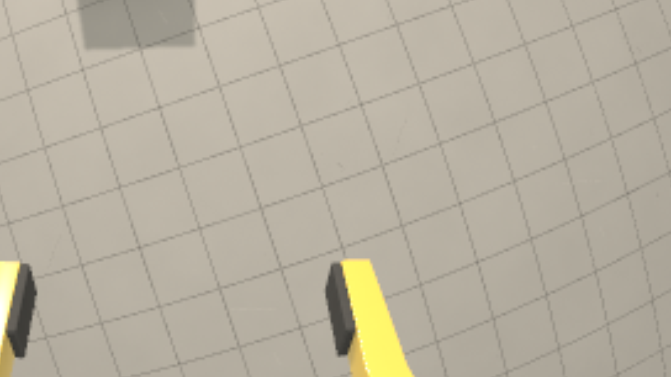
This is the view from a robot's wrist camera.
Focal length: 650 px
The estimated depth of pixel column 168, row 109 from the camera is 14.8 inches.
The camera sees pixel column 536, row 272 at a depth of 15.9 inches.
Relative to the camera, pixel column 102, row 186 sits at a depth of 14.7 inches.
